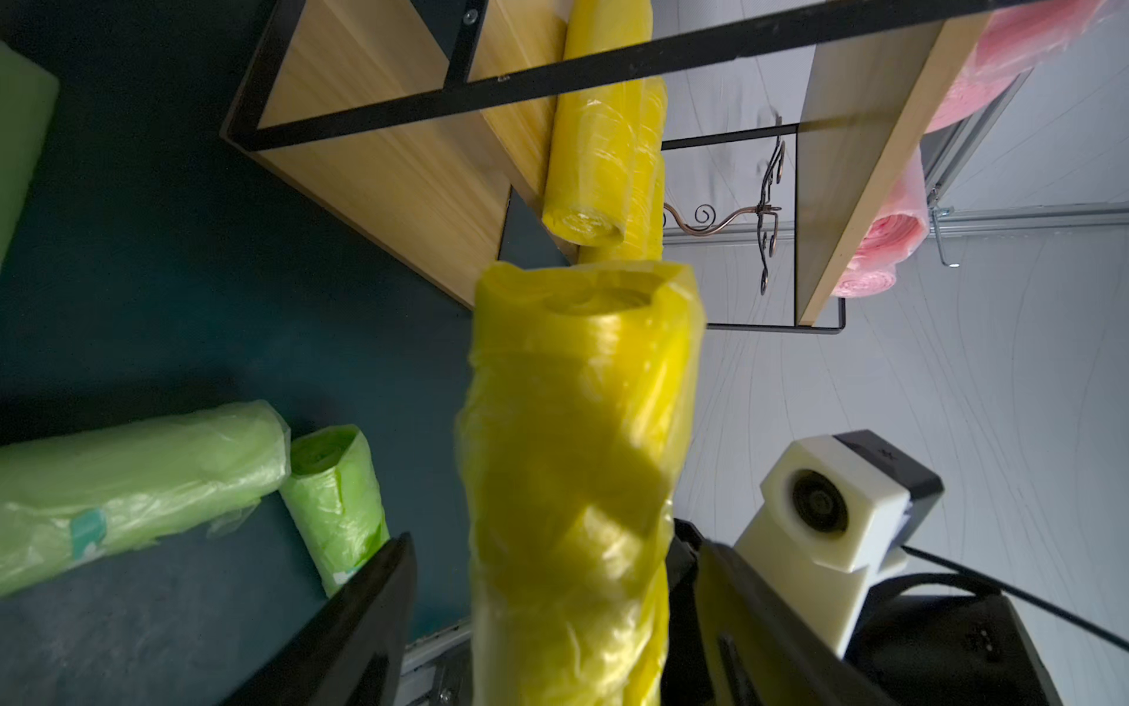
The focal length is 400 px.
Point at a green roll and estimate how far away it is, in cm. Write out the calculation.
Location: (100, 491)
Opposite edges: (115, 427), (154, 540)
Apparent size = √((154 - 115)² + (540 - 427)²) = 120 px
Real size ≈ 5.1 cm
Depth = focal length · real size / apparent size = 400 · 5.1 / 120 = 17.0 cm
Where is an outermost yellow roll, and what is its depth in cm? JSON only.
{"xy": [585, 212], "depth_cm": 21.2}
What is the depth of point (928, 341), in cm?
69.5
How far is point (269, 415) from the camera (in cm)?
22.6
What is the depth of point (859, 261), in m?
0.27
